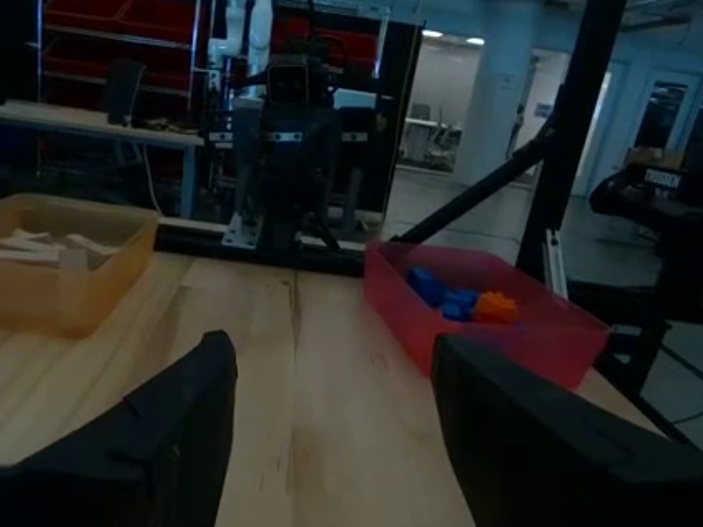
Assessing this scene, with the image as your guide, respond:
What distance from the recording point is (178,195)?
3405 millimetres

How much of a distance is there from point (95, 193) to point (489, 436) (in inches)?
153.18

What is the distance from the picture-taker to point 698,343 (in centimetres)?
352.9

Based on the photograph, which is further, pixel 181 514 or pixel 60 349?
pixel 60 349

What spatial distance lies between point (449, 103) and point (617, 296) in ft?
13.93

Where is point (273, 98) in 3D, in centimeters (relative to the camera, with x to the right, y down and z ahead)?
(-8.7, -18.0, 58.6)

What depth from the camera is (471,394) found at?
9.2 centimetres

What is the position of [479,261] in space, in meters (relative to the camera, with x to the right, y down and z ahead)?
(0.173, -0.002, 0.762)

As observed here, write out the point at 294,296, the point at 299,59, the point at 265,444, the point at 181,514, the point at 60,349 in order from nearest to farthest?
the point at 181,514
the point at 265,444
the point at 60,349
the point at 299,59
the point at 294,296

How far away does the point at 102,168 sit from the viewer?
3.48m

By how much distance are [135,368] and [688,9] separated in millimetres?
5604

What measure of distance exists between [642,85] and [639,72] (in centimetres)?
11.3

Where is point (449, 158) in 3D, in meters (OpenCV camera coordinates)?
(0.863, -0.939, 4.961)

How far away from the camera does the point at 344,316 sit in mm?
621

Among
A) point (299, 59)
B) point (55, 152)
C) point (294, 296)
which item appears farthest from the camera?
point (55, 152)

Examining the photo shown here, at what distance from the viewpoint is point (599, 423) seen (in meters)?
0.07

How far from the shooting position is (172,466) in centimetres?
6.2

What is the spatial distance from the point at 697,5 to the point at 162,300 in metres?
5.53

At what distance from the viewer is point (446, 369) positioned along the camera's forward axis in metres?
0.10

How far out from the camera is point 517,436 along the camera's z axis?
0.257 feet

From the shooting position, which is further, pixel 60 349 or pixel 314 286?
pixel 314 286

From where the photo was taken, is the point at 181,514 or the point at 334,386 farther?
the point at 334,386

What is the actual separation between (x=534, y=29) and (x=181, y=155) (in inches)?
128.91
